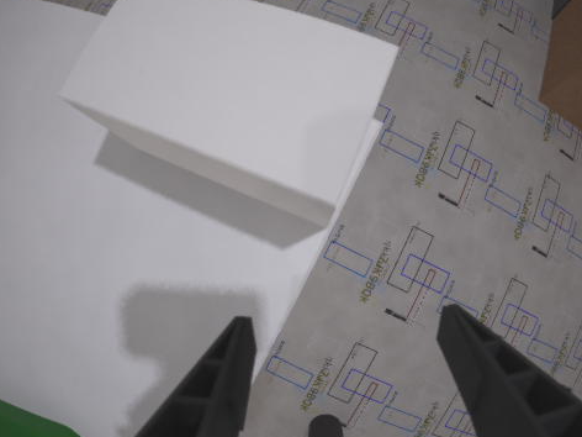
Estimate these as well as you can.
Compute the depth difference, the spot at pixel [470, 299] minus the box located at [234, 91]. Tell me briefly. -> Approximately 73.8 cm.
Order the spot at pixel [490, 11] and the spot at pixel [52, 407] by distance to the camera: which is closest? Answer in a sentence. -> That would be the spot at pixel [52, 407].
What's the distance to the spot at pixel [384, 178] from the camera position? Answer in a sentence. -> I'd say 89.7 cm.
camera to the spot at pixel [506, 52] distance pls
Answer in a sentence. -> The camera is 91.1 cm from the spot at pixel [506, 52].
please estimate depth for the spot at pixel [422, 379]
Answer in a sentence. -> Its depth is about 83.4 cm.
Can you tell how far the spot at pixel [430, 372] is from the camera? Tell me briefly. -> Maybe 83.5 cm.
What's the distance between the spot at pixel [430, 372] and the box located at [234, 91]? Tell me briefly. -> 94.1 cm
